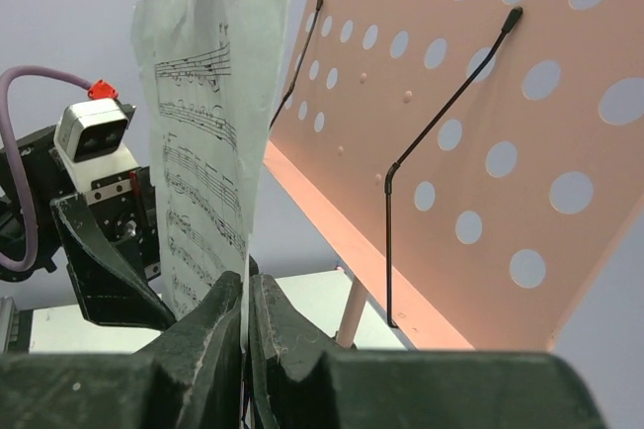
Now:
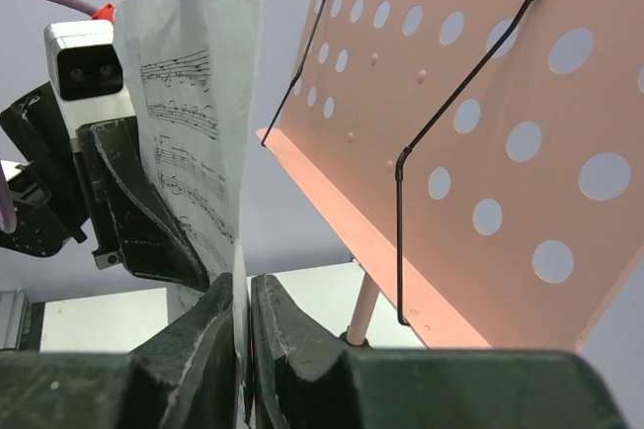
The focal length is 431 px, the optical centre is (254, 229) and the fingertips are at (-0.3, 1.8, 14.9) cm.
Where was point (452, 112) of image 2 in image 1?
[436, 130]
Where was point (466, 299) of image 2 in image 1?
[450, 303]
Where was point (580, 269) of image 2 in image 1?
[551, 275]
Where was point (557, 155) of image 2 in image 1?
[530, 173]
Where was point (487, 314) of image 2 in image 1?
[469, 318]
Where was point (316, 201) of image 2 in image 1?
[307, 210]
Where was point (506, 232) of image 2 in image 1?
[485, 242]
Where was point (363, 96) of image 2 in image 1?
[353, 112]
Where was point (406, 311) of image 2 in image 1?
[395, 315]
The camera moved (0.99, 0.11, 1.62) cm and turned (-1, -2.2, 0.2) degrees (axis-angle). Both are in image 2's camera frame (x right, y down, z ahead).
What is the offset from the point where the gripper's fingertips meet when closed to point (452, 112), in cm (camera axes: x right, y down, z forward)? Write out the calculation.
Same point in image 1: (436, 130)
Lens distortion: small
With the camera's turn undone = (436, 130) rotated by (1, 2.2, -0.2) degrees = (456, 120)
Disparity in y = 120 - 112 = 8 px, too small to triangulate
Depth by eye ≈ 26.1 cm
Right of the camera ≈ 12.1 cm
Down from the camera ≈ -7.2 cm
Offset = (right, down, depth) - fingertips = (12.1, -7.2, 26.1) - (-0.3, 1.8, 14.9) = (12.4, -9.0, 11.2) cm
Between the fingers? no
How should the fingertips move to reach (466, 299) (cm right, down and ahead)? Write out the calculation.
Same point in image 1: (450, 303)
Lens distortion: small
With the camera's turn undone = (450, 303) rotated by (1, 2.2, -0.2) degrees = (470, 296)
Disparity in x = 470 - 466 = 4 px, too small to triangulate
Depth by eye ≈ 24.7 cm
Right of the camera ≈ 12.3 cm
Down from the camera ≈ 4.0 cm
Offset = (right, down, depth) - fingertips = (12.3, 4.0, 24.7) - (-0.3, 1.8, 14.9) = (12.6, 2.2, 9.8) cm
Between the fingers? no
